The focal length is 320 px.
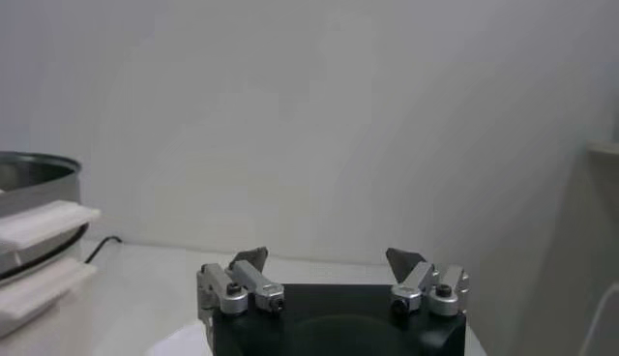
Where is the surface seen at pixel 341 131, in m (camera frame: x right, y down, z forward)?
(0.053, -0.090, 0.588)

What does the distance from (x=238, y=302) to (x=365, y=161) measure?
485mm

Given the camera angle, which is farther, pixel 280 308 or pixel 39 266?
pixel 39 266

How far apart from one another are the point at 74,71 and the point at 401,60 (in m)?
0.62

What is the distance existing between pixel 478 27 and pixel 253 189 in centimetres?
49.3

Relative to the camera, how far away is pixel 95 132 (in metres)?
0.63

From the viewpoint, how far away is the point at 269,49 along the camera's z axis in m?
0.57

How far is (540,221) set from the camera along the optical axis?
609mm

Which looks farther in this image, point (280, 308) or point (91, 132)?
point (91, 132)

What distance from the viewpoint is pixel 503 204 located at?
0.60 metres

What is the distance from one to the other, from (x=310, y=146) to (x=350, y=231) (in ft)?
0.61

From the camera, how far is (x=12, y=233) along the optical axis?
0.807ft

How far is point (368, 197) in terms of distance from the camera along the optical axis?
615 mm

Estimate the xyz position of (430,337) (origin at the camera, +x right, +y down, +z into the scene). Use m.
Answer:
(0.048, 0.065, 0.129)

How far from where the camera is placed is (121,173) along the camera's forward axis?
636 millimetres

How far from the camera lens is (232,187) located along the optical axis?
2.053 ft

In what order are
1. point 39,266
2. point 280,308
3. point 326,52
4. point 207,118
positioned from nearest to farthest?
point 280,308, point 39,266, point 326,52, point 207,118

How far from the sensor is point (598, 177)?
1.922 ft

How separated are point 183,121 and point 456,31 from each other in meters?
0.52

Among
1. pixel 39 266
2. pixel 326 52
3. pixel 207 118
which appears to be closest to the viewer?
pixel 39 266

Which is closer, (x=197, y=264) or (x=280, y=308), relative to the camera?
(x=280, y=308)

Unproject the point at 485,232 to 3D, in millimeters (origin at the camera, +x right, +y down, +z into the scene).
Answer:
(338, 105, 619)

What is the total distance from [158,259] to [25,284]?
13.85 inches
